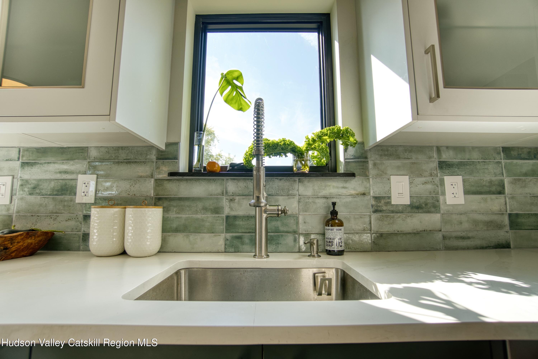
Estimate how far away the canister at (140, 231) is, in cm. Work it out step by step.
Endpoints: (143, 205), (143, 257)
True size ≈ 19.6 cm
Size in pixels = 257 − 205 = 52 px
Focal length ≈ 220 px
Depth = focal length × true size ÷ size in pixels = 220 × 19.6 ÷ 52 = 82.9 cm
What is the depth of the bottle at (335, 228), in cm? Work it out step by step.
Endpoints: (333, 201), (335, 255)
True size ≈ 21.1 cm
Size in pixels = √((335 − 333)² + (255 − 201)²) = 54 px
Depth = focal length × true size ÷ size in pixels = 220 × 21.1 ÷ 54 = 86.0 cm
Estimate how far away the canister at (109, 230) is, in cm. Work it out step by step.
Endpoints: (108, 205), (108, 256)
True size ≈ 19.4 cm
Size in pixels = 256 − 205 = 51 px
Depth = focal length × true size ÷ size in pixels = 220 × 19.4 ÷ 51 = 83.7 cm
